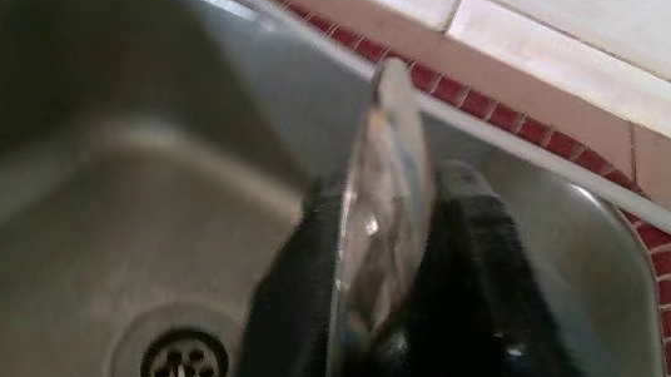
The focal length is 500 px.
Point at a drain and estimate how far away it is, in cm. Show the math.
Location: (190, 348)
Edges: (142, 366), (227, 366)
Span in pixels = 227 - 142 = 85 px
Real span: about 4.8 cm
Depth = focal length * real span / span in pixels = 500 * 4.8 / 85 = 28.2 cm
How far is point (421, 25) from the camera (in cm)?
36.7
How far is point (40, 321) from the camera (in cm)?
29.1
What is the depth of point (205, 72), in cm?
35.9
